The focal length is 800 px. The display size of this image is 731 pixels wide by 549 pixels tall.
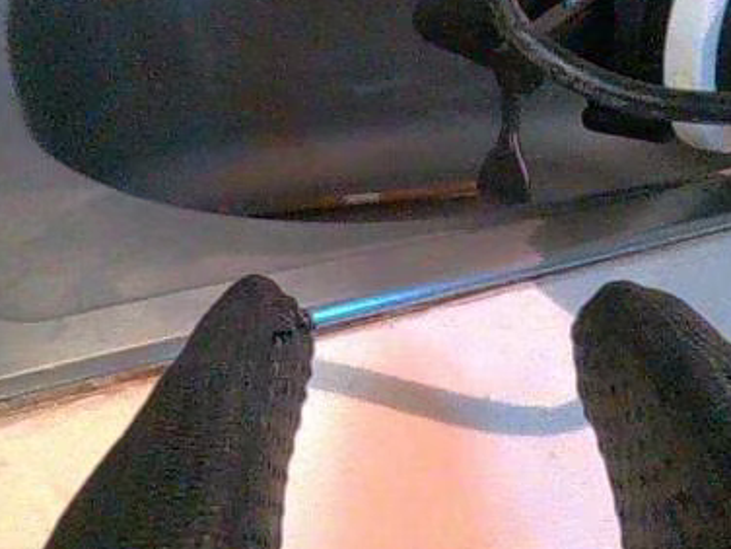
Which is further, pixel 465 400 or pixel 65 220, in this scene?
pixel 65 220

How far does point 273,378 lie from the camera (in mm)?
86

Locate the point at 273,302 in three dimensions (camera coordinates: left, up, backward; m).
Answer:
(0.012, -0.004, -0.101)

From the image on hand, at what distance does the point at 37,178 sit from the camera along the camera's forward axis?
0.224 metres

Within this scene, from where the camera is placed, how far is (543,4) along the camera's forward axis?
0.227 meters

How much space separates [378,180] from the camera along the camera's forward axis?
1.916ft

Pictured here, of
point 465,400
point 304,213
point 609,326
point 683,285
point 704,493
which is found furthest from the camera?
point 304,213

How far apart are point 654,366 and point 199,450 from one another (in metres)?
0.047

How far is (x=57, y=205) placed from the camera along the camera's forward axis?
0.693ft

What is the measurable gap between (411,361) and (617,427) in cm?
7.6

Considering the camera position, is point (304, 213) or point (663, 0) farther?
point (304, 213)

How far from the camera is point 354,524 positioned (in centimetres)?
13.3

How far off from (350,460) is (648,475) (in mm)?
71

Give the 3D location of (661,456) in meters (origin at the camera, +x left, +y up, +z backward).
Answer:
(-0.029, -0.018, -0.077)

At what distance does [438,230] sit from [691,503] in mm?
134

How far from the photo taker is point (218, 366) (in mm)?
81

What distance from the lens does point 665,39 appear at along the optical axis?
20.3cm

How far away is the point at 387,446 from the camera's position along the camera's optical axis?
146mm

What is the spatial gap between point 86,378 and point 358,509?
61 mm

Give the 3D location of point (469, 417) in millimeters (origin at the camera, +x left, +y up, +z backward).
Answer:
(-20, -28, -153)

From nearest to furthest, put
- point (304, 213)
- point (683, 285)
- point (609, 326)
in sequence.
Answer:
point (609, 326)
point (683, 285)
point (304, 213)
